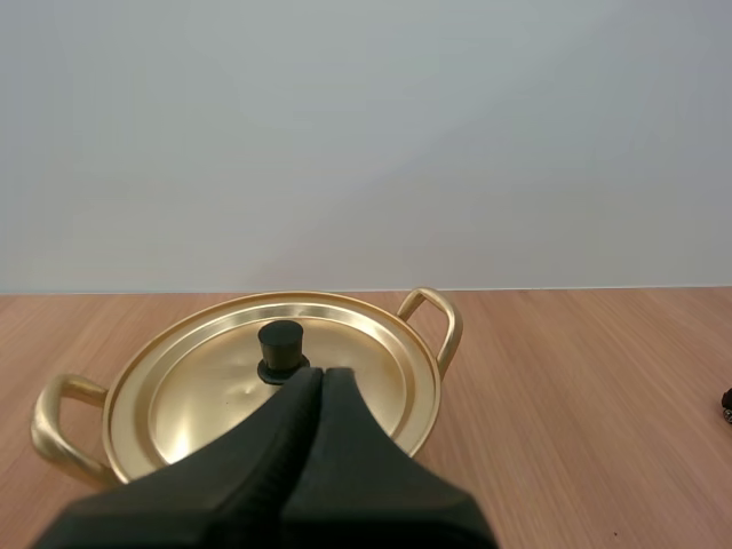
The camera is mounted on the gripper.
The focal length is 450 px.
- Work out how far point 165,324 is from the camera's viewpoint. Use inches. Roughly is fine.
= 15
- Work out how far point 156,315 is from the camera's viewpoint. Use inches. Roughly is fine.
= 16
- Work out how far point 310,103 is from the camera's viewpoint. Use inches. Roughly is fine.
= 14
